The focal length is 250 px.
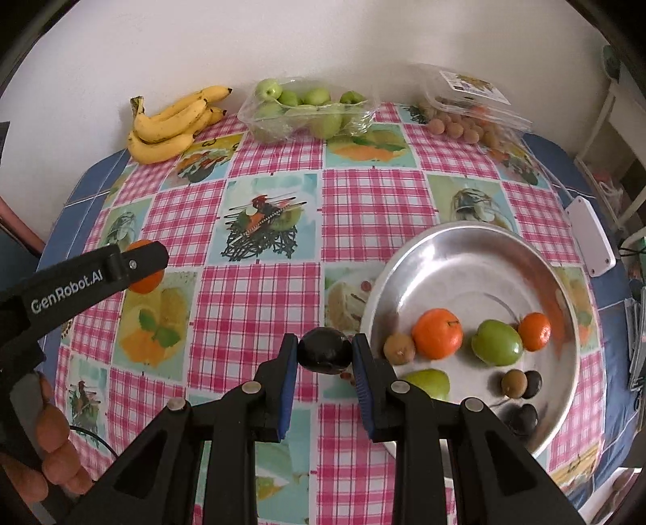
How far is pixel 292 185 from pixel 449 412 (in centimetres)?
26.9

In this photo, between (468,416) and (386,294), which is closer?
(468,416)

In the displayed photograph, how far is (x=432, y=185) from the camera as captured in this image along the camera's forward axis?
0.26 meters

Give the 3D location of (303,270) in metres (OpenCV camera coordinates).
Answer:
(-0.017, -0.006, 0.230)

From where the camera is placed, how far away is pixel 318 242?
0.792 ft

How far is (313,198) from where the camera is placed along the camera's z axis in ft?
0.87

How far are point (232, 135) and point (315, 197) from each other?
0.712ft

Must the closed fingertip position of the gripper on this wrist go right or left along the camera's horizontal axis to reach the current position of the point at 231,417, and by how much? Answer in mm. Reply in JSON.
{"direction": "left", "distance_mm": 29}

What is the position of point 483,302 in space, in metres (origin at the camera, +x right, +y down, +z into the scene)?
(0.156, 0.025, 0.201)

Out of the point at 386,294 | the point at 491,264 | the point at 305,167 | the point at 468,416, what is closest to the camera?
the point at 468,416

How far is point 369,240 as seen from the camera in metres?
0.24

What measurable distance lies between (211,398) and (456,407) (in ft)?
0.64

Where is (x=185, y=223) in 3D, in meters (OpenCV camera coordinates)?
(-0.169, -0.066, 0.269)

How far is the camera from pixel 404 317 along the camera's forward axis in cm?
20.2

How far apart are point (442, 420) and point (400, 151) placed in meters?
0.31

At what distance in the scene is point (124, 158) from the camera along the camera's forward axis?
0.38 meters

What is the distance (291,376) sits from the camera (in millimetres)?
98

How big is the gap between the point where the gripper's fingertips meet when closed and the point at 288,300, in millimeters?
97

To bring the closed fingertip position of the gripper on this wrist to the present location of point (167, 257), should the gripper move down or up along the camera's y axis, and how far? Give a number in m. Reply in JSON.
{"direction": "up", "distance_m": 0.049}

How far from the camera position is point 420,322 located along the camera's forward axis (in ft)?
0.57

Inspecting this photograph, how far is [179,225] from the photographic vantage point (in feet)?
0.88

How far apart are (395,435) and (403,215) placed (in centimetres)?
22.3

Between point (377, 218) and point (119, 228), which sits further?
point (119, 228)

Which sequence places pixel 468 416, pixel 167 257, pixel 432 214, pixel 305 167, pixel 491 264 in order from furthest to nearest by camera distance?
pixel 305 167
pixel 432 214
pixel 491 264
pixel 167 257
pixel 468 416

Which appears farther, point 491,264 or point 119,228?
point 119,228

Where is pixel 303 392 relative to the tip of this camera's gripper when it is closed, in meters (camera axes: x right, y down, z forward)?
(-0.016, 0.058, 0.057)
